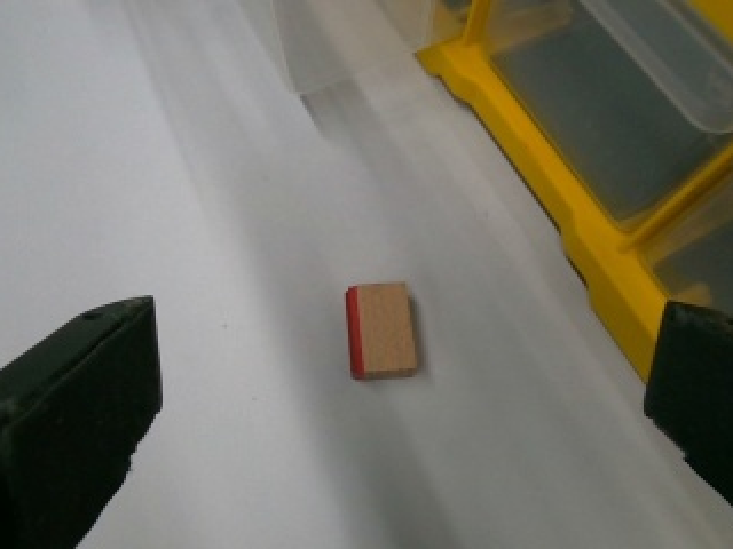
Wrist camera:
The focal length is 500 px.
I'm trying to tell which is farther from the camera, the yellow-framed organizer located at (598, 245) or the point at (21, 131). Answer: the point at (21, 131)
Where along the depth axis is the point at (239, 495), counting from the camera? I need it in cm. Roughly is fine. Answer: roughly 18 centimetres
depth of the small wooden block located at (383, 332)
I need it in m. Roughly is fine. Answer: roughly 0.19 metres
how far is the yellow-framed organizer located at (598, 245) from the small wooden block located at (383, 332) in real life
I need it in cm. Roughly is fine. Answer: roughly 9 centimetres
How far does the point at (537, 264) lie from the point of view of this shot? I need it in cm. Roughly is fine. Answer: roughly 22 centimetres
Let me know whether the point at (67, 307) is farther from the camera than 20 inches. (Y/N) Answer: N
